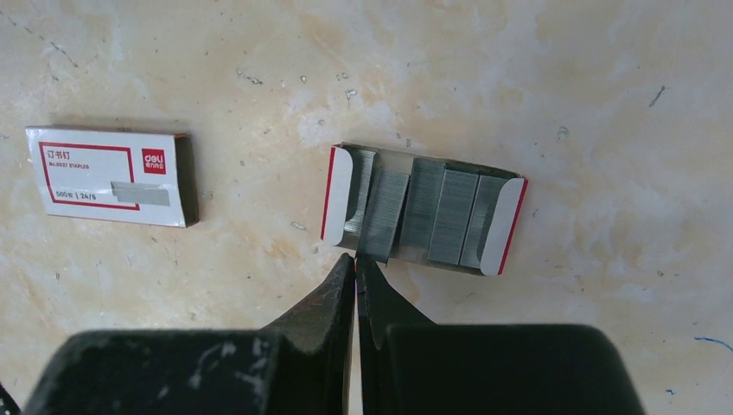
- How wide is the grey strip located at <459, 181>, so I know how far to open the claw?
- My estimate is 1.2 centimeters.
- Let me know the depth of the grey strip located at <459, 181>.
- 13.5 centimeters from the camera.
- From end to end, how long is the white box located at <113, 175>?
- It measures roughly 6.9 centimeters.
